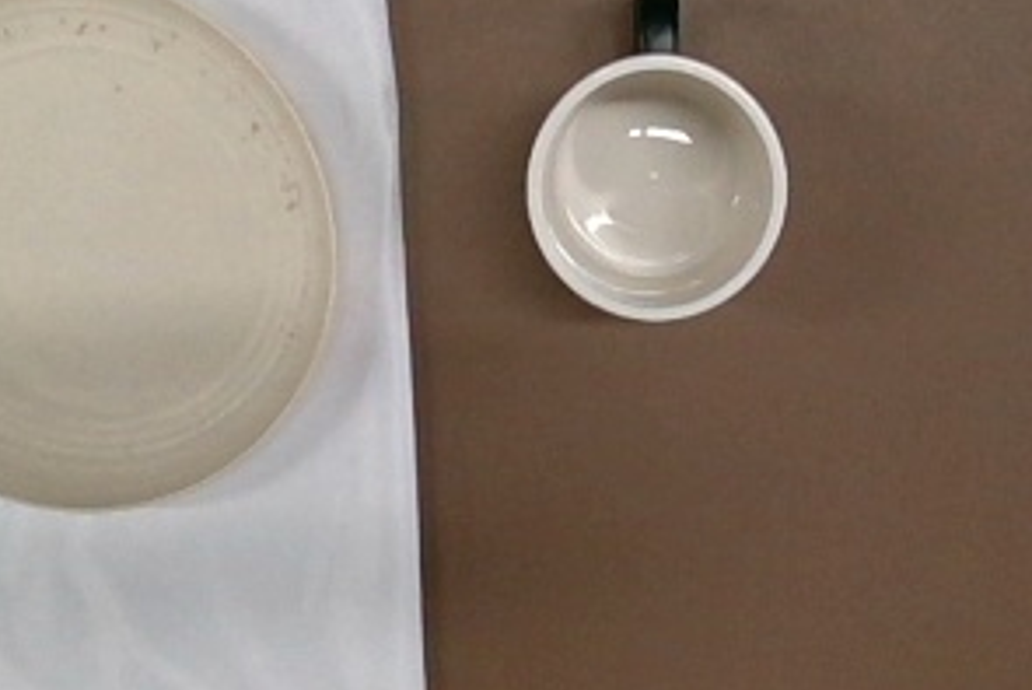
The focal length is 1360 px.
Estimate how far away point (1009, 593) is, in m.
0.611
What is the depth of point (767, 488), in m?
0.603
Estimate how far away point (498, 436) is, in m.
0.600
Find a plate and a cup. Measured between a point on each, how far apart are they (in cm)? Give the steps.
Plate: at (71, 243), depth ≈ 57.7 cm
Cup: at (652, 173), depth ≈ 57.0 cm
Difference in the image plane ≈ 24.9 cm
Depth difference = 57.7 - 57.0 = 0.7 cm
Distance = sqrt(difference in the image plane^2 + depth difference^2) = sqrt(24.9^2 + 0.7^2) = 24.9 cm
